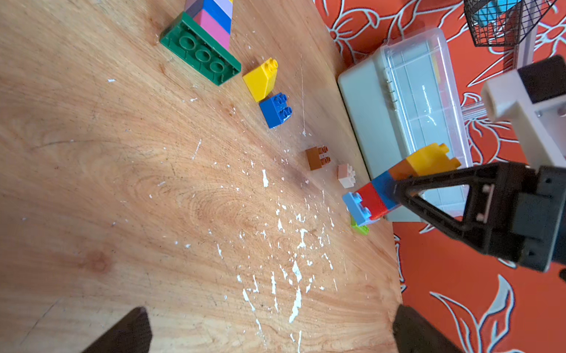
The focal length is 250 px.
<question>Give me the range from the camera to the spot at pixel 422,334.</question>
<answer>Close to 7.8 centimetres.</answer>
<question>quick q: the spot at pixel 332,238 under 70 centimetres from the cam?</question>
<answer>yep</answer>
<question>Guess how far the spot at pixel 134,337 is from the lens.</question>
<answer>About 8.6 centimetres.</answer>
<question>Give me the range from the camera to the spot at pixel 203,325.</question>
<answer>Roughly 17.9 centimetres.</answer>
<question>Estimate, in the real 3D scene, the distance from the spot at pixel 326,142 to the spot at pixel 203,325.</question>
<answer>I get 35.9 centimetres.</answer>
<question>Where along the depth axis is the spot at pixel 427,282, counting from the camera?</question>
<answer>That's 72.4 centimetres.</answer>
